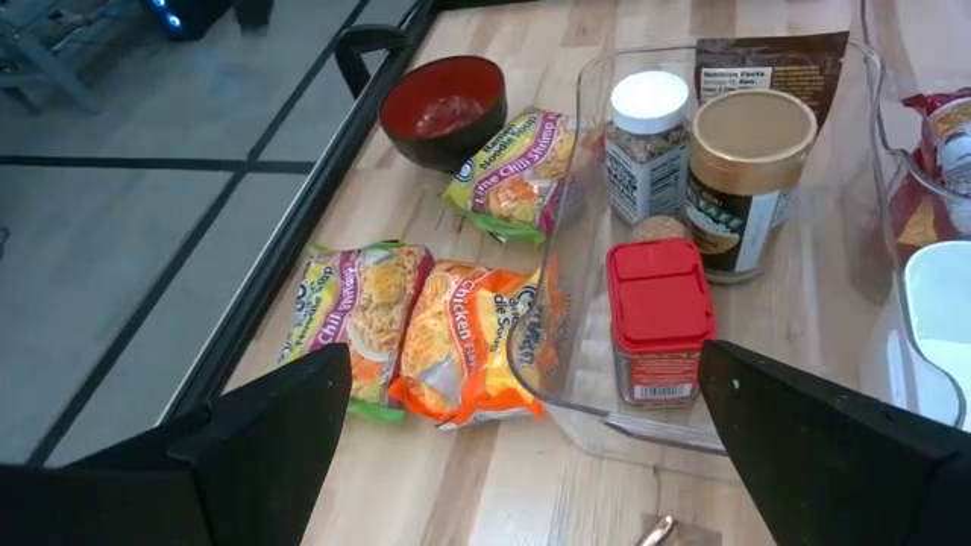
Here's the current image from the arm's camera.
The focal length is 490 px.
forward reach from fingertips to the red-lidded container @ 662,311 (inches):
4.9
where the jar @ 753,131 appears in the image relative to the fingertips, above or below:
above
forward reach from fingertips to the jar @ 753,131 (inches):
6.8
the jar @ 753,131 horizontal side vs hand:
right
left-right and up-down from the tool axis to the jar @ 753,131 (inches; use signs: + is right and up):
[5.1, 1.6]
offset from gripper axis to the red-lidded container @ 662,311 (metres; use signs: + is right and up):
[0.074, -0.042]
